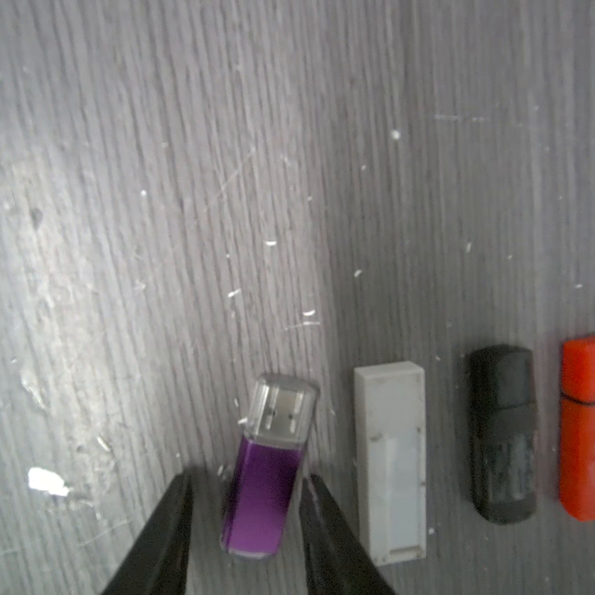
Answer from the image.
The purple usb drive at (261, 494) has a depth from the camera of 9.1 cm.
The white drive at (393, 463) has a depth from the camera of 9.3 cm.
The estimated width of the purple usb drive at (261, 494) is 1.9 cm.
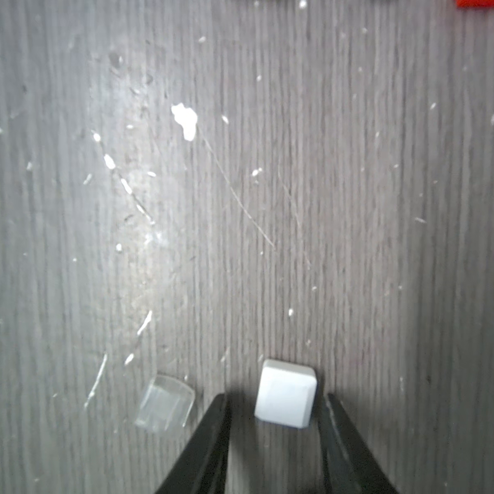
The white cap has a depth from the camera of 9.0 cm.
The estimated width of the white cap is 1.8 cm.
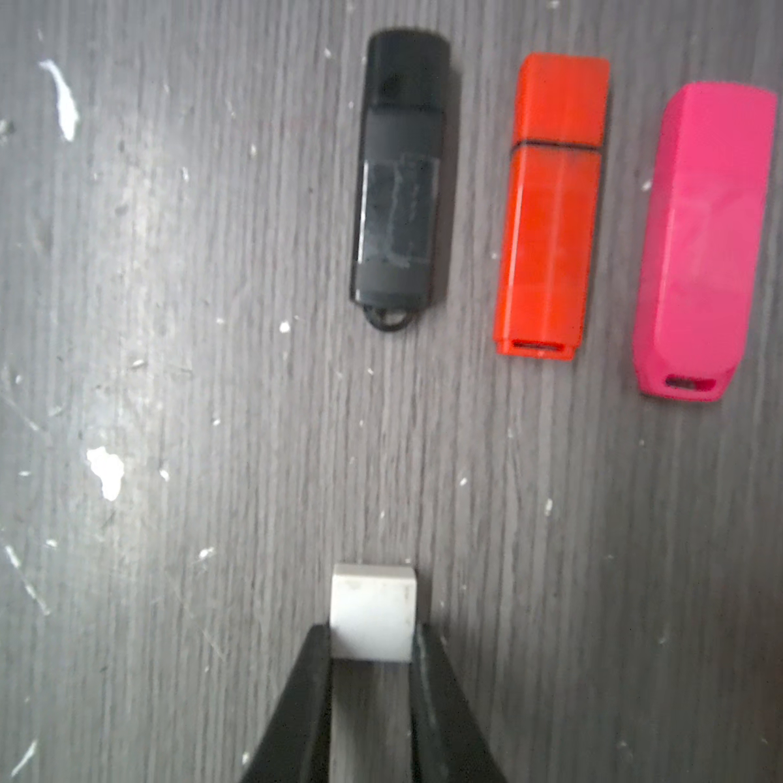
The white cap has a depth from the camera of 9.0 cm.
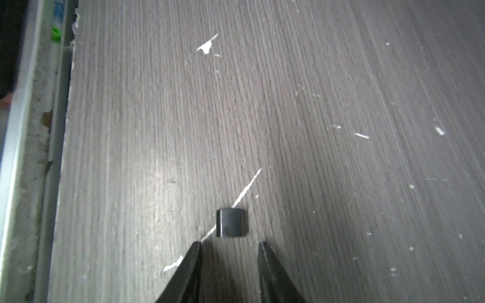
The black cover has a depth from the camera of 9.6 cm.
